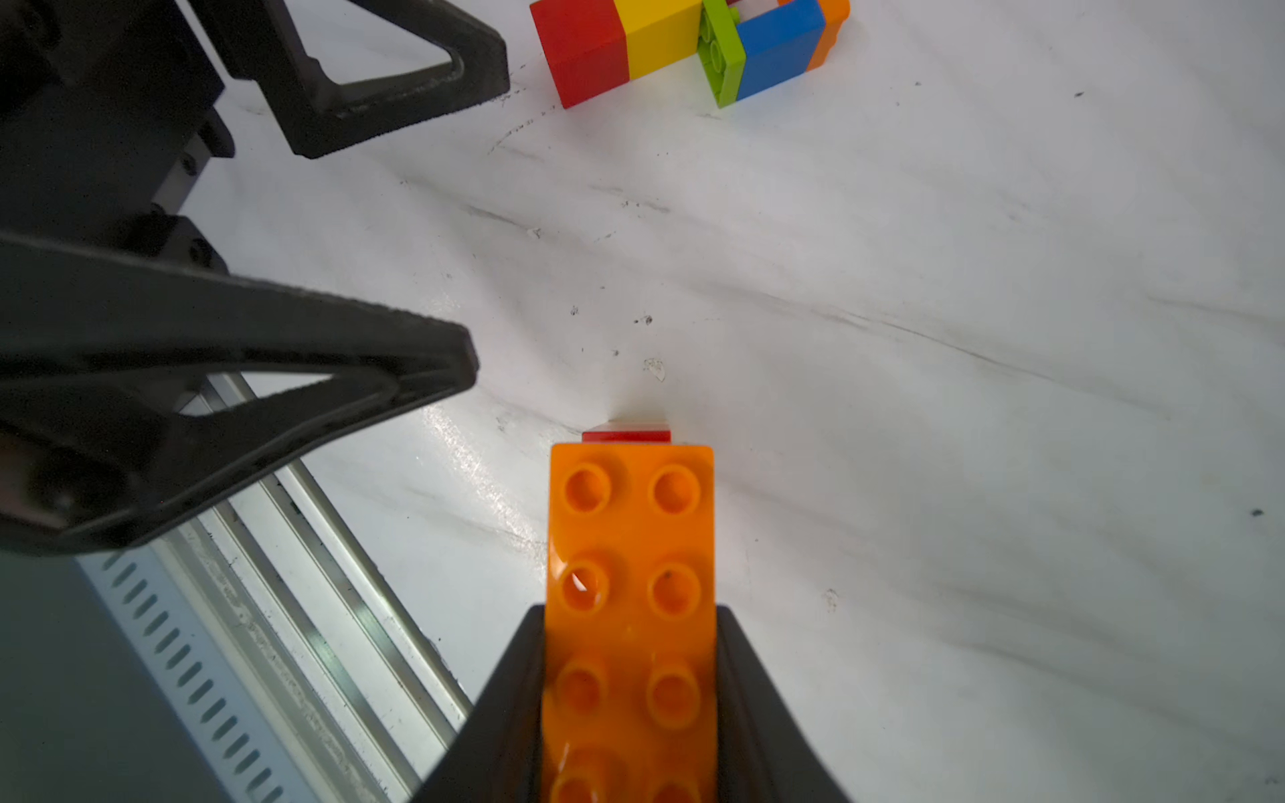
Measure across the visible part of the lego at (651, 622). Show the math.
Real size ≈ 3.0 cm
Edge pixels: (545, 622), (715, 622)
Size in pixels = 715 − 545 = 170 px
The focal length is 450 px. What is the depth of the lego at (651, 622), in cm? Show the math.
Depth = focal length × real size / size in pixels = 450 × 3.0 / 170 = 7.9 cm
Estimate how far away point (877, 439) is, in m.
0.225
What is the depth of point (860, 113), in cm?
23.3
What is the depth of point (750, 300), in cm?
23.2
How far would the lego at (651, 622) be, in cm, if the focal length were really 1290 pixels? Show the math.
Depth = focal length × real size / size in pixels = 1290 × 3.0 / 170 = 22.8 cm
